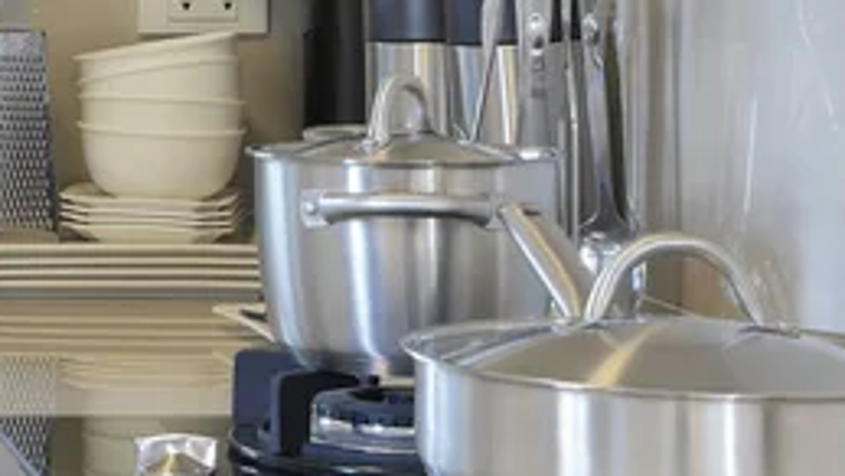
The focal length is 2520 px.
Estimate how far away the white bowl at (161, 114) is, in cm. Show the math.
Edges: (80, 112), (242, 117)
Real size ≈ 14.2 cm
Size in the image = √((242 − 80)² + (117 − 112)²) = 162 px
Depth = focal length × real size / size in the image = 2520 × 14.2 / 162 = 220.9 cm
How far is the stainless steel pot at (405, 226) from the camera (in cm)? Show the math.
Edges: (254, 218), (558, 218)
Real size ≈ 15.9 cm
Size in the image = 558 − 254 = 304 px
Depth = focal length × real size / size in the image = 2520 × 15.9 / 304 = 131.8 cm
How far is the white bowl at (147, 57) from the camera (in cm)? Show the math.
Edges: (78, 65), (236, 39)
Real size ≈ 14.1 cm
Size in the image = √((236 − 78)² + (65 − 39)²) = 160 px
Depth = focal length × real size / size in the image = 2520 × 14.1 / 160 = 222.1 cm
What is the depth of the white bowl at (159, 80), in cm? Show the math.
Edges: (81, 81), (239, 81)
Real size ≈ 13.9 cm
Size in the image = 239 − 81 = 158 px
Depth = focal length × real size / size in the image = 2520 × 13.9 / 158 = 221.7 cm
